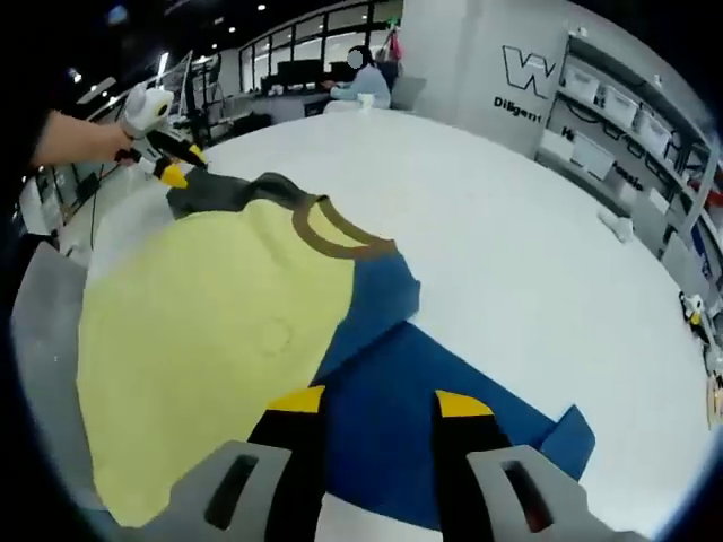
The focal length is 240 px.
more distant: the point at 386,404 or the point at 468,265 = the point at 468,265
the point at 424,382/the point at 224,253 farther from lens = the point at 224,253
depth at the point at 555,341 = 182 millimeters
farthest of the point at 294,241 and the point at 201,206 = the point at 201,206
